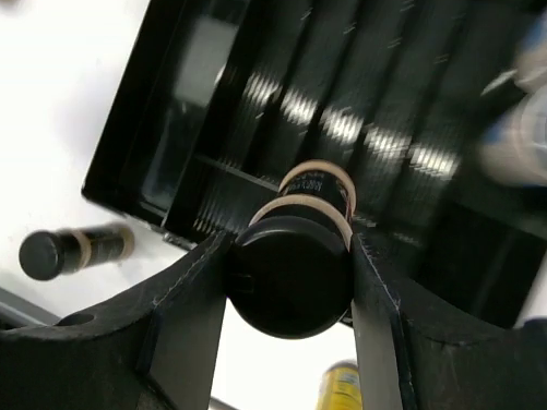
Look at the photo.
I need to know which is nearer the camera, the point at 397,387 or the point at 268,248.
point at 397,387
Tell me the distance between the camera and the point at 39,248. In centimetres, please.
36.0
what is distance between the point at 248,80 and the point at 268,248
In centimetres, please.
30.7
